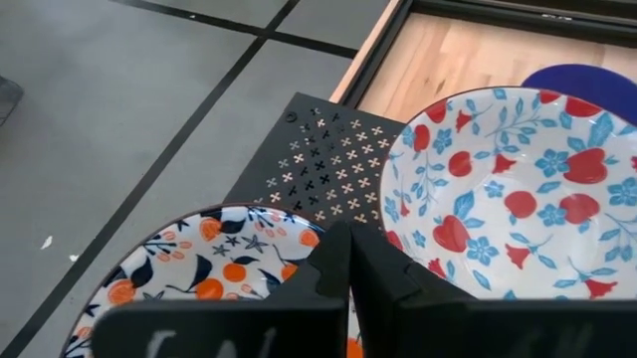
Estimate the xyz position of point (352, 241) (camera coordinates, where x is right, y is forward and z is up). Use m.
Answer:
(0.009, 0.089, -0.016)

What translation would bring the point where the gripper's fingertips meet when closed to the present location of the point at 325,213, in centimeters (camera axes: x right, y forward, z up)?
(-0.7, 8.8, 0.0)

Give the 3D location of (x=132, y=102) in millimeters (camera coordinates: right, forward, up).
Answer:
(-1010, 1717, 428)

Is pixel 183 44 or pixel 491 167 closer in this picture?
pixel 491 167

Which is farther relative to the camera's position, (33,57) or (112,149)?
(33,57)

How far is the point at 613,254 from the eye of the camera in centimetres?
13.9

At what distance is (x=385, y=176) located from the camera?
0.464 ft

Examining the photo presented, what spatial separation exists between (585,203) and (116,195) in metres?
1.663

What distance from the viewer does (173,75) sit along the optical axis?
1.779 m

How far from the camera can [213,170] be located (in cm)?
143.7

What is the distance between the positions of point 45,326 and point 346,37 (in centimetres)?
185.8

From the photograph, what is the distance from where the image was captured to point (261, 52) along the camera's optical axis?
1773mm

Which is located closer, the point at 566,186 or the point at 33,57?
the point at 566,186

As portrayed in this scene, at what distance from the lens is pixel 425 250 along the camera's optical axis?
0.159 meters

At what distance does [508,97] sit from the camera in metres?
0.154

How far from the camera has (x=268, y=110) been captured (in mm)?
1561

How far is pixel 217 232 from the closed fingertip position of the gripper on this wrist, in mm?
60

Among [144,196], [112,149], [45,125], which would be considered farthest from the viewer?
[45,125]

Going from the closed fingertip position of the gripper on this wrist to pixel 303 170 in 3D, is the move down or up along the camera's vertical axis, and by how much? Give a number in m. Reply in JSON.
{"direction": "up", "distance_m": 0.027}

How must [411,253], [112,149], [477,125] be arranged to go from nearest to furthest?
[411,253]
[477,125]
[112,149]

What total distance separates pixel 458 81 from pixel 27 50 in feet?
9.164

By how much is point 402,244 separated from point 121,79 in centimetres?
214.8

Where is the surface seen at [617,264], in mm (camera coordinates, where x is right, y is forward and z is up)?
(126, 136, -35)

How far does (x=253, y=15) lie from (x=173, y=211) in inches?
51.08

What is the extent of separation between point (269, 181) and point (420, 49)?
34.3 centimetres

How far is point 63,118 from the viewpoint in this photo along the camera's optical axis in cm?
173.3

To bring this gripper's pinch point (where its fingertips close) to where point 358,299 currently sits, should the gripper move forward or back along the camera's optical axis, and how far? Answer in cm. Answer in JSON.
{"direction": "back", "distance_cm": 2.1}
